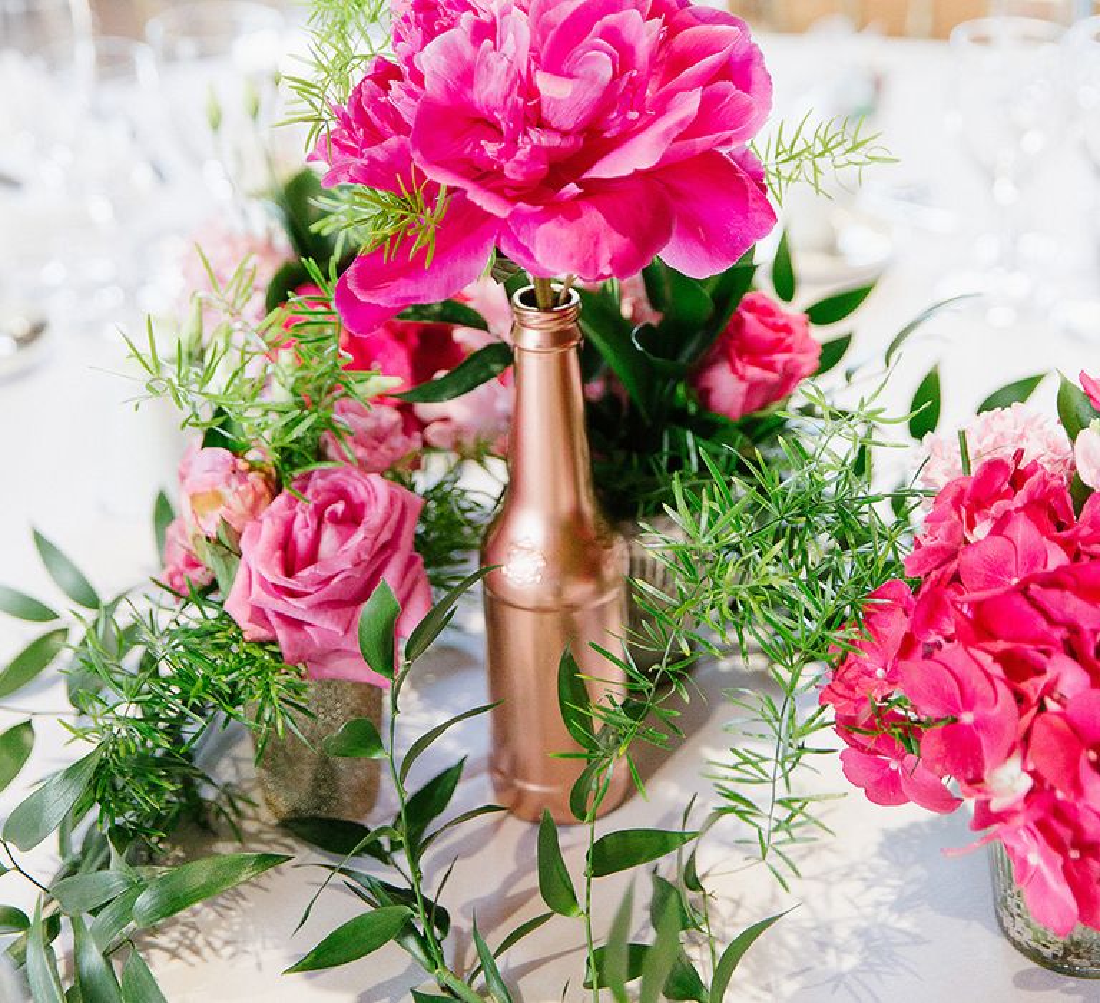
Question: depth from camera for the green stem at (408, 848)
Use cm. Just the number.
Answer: 75.7

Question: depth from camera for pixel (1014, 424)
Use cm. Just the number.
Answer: 74.0

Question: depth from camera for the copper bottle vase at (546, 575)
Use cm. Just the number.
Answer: 78.7

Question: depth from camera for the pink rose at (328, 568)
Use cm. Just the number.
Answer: 77.7

